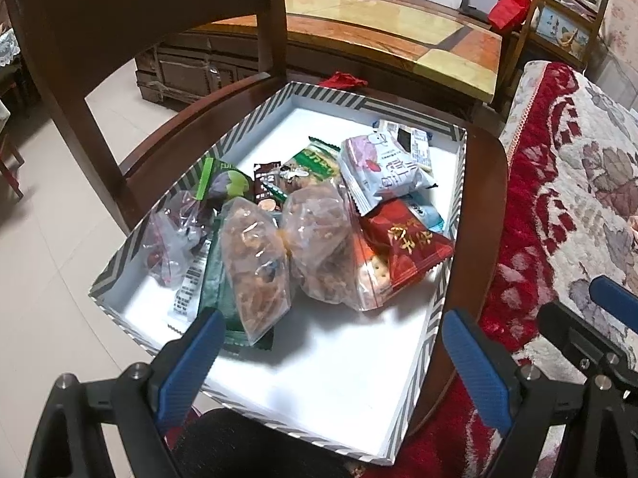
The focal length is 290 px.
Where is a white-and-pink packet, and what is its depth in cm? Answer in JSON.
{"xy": [384, 173], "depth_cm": 20.6}
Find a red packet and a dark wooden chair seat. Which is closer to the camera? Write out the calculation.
Red packet: at (408, 244), depth ≈ 17.9 cm
Dark wooden chair seat: at (489, 168), depth ≈ 31.8 cm
Compare the depths: 17.9 < 31.8
Answer: red packet
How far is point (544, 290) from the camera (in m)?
0.226
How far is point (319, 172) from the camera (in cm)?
22.2
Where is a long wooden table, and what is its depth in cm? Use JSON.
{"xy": [384, 16], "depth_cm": 72.1}
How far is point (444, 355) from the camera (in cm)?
18.7
